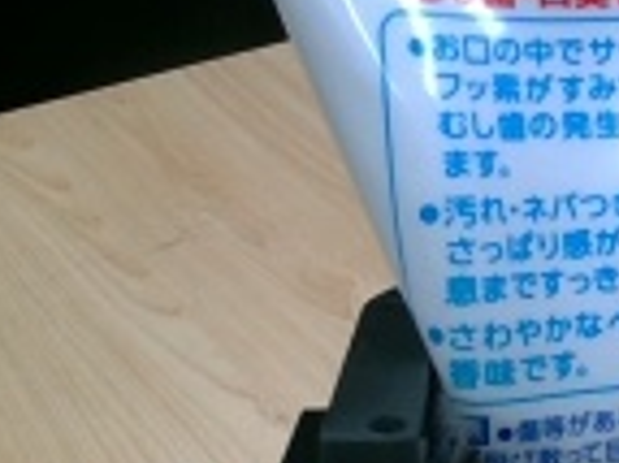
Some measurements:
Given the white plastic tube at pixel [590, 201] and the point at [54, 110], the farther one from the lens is the point at [54, 110].
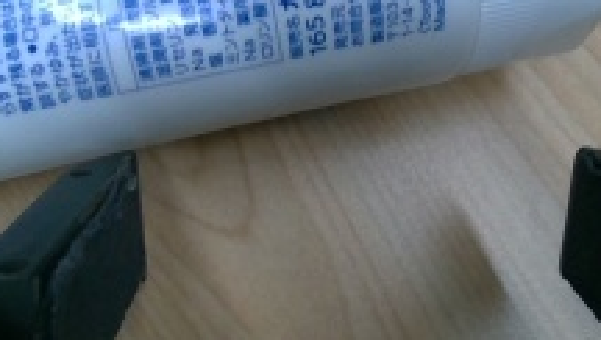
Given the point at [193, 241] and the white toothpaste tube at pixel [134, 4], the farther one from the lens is the point at [193, 241].
